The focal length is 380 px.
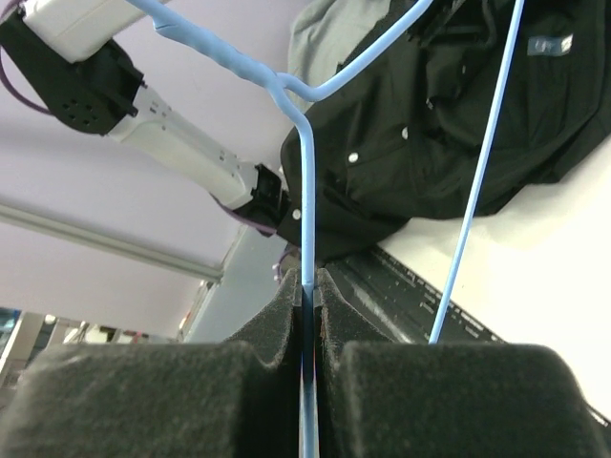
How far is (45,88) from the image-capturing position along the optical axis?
366 millimetres

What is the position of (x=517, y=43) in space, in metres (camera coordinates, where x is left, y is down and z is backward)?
(-0.199, -0.184, -0.357)

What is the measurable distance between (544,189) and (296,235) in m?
0.283

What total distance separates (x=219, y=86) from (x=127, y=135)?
0.401 metres

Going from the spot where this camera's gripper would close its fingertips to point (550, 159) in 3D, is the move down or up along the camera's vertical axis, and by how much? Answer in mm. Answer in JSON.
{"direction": "up", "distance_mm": 80}

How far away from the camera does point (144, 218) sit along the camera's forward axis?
2.700 feet

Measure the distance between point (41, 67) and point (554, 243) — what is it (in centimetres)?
49.5

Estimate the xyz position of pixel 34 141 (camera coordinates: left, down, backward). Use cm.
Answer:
(51.7, -17.2, -69.0)

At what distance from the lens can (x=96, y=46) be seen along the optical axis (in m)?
0.352

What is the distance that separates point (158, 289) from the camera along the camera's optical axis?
37.98 inches

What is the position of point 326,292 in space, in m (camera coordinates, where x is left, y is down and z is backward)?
(-0.005, 0.017, -0.112)

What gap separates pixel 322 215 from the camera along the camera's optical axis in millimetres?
475

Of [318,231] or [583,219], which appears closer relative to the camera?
[583,219]

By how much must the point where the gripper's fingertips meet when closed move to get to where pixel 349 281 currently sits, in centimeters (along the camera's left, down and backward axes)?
(-5.4, 5.1, -37.6)

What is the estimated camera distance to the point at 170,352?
0.034 metres

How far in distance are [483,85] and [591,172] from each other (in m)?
0.137

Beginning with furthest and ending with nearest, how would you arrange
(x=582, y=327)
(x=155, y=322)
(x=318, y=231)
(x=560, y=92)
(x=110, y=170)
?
(x=155, y=322)
(x=110, y=170)
(x=318, y=231)
(x=560, y=92)
(x=582, y=327)

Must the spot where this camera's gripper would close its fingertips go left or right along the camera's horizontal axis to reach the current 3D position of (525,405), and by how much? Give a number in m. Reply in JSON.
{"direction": "right", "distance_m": 0.019}

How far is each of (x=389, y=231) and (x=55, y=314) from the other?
96.5cm

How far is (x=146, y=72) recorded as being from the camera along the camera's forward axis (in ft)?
2.365

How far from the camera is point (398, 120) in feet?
1.453

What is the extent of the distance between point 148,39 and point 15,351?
1.120 metres

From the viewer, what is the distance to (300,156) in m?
0.516

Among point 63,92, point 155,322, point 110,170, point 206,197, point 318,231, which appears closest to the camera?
point 63,92

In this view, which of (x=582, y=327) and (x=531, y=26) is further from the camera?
(x=531, y=26)

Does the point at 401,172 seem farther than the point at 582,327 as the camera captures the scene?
Yes

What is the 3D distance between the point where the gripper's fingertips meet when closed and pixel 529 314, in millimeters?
263
